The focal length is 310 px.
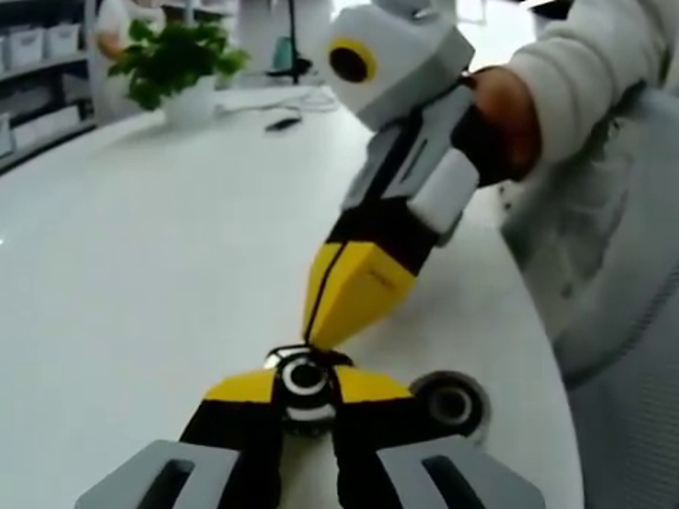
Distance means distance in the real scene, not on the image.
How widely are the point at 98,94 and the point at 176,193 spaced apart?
2057mm

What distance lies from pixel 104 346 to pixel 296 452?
0.427 feet

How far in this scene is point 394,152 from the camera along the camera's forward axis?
0.523 feet

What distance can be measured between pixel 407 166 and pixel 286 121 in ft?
1.844

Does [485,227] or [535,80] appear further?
[485,227]

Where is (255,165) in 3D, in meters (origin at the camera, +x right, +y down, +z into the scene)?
(-0.114, -0.123, 0.399)

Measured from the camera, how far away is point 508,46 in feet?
12.654

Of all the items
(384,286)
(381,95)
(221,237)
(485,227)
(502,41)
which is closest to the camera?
(384,286)

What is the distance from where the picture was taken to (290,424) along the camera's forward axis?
11.3cm

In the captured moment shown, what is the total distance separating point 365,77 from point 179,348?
0.590 ft

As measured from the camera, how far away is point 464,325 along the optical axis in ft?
0.582

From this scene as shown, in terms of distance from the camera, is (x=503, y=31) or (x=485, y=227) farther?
(x=503, y=31)

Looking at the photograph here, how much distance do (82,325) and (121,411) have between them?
81 mm

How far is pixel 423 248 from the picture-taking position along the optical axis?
0.123 metres

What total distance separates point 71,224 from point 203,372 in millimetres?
283

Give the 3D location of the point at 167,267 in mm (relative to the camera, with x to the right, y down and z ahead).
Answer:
(-131, 12, 210)

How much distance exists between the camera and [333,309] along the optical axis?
0.119 metres

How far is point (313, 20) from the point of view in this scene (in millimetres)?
4087

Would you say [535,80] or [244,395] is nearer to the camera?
[244,395]

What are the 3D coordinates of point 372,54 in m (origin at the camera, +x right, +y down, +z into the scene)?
(0.019, -0.096, 0.126)

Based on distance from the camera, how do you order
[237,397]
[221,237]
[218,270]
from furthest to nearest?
[221,237]
[218,270]
[237,397]

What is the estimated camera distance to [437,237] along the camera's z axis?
123 mm

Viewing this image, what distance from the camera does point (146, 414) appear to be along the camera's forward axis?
0.374ft
